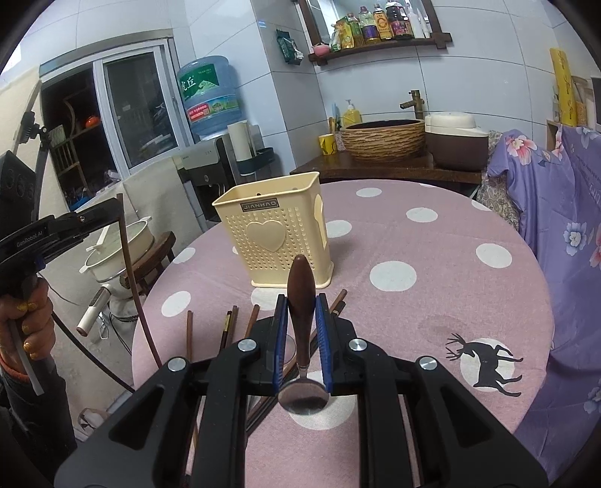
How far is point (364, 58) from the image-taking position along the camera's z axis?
0.891 metres

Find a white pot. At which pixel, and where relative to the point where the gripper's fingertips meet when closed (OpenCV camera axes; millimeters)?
(139, 243), offset (-515, -32, 472)

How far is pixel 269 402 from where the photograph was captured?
0.646 ft

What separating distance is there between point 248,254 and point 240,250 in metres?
0.014

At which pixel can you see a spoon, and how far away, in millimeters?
(301, 285), 114 millimeters

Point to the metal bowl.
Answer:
[303,394]

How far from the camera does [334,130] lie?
1.174 metres

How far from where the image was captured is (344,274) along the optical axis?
0.353 meters

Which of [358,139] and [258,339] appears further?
[358,139]

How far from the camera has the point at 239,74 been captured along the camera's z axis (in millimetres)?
889

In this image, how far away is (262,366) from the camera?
72mm

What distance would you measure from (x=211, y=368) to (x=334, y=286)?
0.279 metres

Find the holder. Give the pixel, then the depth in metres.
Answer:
(274, 233), 0.302 metres

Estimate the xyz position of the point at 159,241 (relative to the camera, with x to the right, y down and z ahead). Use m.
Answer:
(-0.460, -0.004, 0.646)

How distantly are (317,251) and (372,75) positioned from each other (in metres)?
1.133

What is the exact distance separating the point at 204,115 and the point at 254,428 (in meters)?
1.083

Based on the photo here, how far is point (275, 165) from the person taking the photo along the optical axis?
3.661ft

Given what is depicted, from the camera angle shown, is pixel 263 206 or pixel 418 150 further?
pixel 418 150

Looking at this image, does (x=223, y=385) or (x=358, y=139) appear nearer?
(x=223, y=385)

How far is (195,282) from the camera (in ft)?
1.408

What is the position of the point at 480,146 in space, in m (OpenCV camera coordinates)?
(0.559, -0.301, 0.514)
